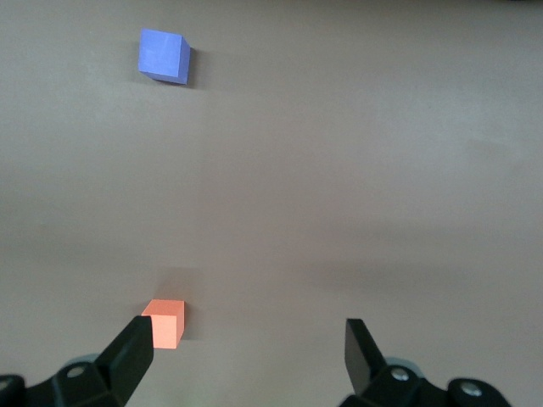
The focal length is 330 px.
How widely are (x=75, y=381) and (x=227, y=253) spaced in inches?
20.09

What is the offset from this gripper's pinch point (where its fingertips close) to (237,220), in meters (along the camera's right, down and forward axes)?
(-0.056, -0.031, 0.435)

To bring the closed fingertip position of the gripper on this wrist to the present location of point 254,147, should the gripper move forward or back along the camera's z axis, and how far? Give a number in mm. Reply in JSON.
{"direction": "forward", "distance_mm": 413}

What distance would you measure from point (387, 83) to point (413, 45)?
0.076 m

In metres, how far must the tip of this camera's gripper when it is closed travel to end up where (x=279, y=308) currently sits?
0.492

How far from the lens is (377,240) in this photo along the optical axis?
0.618m

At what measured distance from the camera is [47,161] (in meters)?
0.564

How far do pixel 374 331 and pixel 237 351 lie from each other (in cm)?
27.6

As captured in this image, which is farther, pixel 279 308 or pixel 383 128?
pixel 279 308

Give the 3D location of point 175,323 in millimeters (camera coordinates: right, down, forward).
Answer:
(-170, 205, 565)

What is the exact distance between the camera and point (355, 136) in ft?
1.907

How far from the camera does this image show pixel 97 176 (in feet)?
1.880

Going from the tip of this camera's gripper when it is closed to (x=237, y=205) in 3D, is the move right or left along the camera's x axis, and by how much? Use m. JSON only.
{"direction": "left", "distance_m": 0.055}

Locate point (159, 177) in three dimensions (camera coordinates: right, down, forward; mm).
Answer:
(-202, -48, 578)

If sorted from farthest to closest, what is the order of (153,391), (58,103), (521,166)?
1. (153,391)
2. (521,166)
3. (58,103)

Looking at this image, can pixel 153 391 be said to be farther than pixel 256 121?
Yes

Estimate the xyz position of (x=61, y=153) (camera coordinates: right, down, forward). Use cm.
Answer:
(-36.7, -8.8, 56.3)

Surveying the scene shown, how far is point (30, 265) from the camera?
59.6 centimetres

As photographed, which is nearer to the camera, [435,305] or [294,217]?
[294,217]

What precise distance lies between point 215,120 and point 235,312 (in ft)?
1.180

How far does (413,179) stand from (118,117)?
0.533m

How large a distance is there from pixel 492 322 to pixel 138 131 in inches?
30.59

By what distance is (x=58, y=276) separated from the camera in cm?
60.3

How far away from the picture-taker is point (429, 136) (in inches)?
23.12

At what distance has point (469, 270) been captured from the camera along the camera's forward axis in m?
0.638

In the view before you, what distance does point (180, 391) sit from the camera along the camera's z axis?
659mm

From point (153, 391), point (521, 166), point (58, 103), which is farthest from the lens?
point (153, 391)
